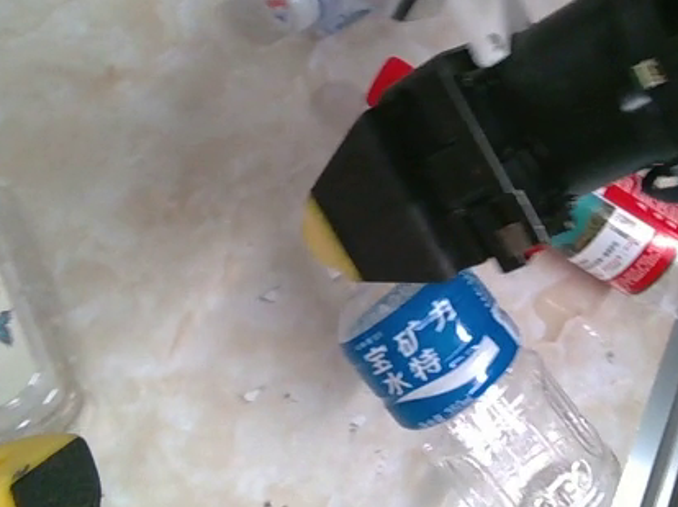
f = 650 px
<question>the blue-labelled bottle at (433, 347) less than 7.5 centimeters from the end effector fingertips
A) No
B) Yes</question>
<answer>A</answer>
